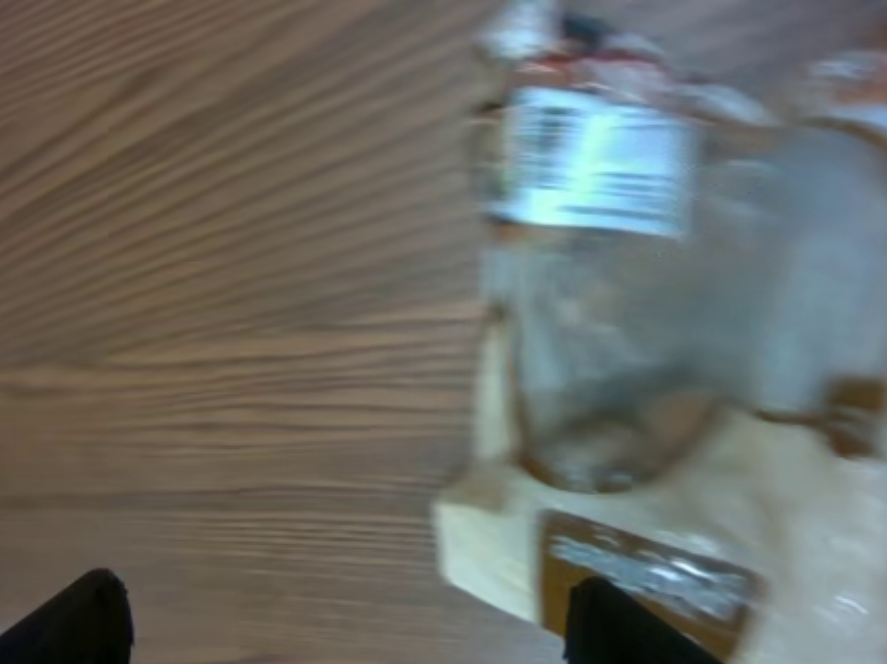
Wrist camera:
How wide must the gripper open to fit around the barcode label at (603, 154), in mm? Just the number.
34

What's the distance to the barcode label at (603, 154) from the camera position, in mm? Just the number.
187

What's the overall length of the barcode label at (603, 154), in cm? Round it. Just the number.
5

